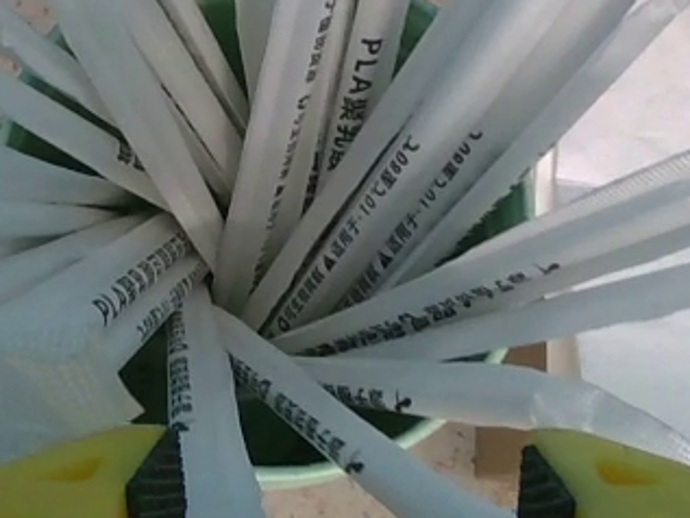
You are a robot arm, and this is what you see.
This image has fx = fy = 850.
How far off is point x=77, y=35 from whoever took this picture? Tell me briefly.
5.3 inches from the camera.
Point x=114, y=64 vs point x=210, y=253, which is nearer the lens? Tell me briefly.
Should be point x=114, y=64.
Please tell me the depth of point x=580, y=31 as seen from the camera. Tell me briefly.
5.4 inches.
